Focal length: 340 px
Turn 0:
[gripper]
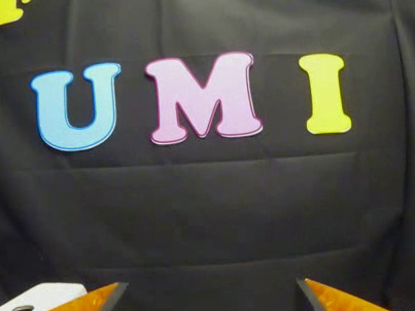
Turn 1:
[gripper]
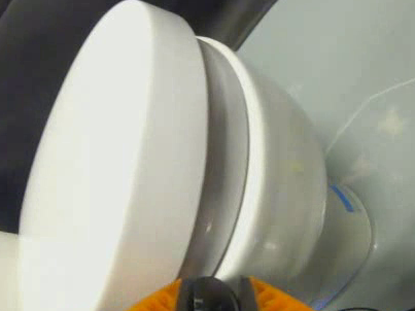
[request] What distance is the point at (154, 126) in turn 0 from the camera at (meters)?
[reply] Depth: 1.015 m.
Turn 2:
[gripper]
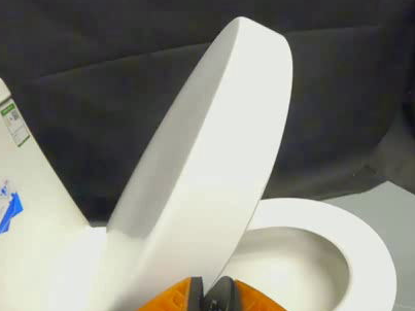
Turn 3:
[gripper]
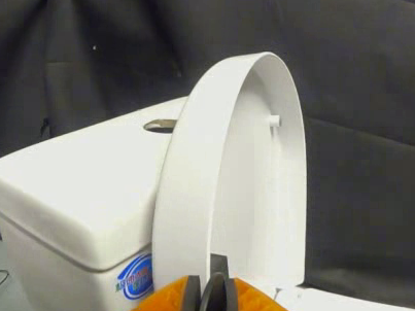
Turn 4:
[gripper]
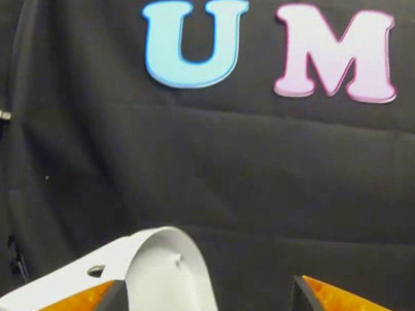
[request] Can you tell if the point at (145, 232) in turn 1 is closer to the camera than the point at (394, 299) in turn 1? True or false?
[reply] True
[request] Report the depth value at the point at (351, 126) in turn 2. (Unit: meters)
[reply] Depth: 0.901 m.
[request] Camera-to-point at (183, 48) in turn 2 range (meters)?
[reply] Its depth is about 0.726 m.
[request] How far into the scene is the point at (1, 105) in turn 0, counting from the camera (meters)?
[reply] Roughly 1.027 m.
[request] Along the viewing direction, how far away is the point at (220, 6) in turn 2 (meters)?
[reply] Looks like 0.680 m.
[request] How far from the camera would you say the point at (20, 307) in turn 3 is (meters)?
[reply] Maybe 0.711 m.
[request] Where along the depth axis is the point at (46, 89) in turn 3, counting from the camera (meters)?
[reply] 0.932 m, roughly.
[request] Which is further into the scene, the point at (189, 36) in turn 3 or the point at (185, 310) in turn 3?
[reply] Farther: the point at (189, 36) in turn 3
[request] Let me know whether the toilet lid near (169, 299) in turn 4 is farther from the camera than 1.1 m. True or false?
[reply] False
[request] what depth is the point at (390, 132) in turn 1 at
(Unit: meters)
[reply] It's 0.379 m away.
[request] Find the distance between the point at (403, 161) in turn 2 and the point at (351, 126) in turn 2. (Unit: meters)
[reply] Close to 0.229 m.
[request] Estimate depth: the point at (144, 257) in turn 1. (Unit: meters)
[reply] It's roughly 0.134 m from the lens.
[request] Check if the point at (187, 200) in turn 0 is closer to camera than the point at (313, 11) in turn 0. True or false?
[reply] True
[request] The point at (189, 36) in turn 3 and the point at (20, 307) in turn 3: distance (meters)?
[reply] Just about 0.909 m.
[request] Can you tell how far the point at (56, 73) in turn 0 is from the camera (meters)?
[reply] 1.056 m from the camera.
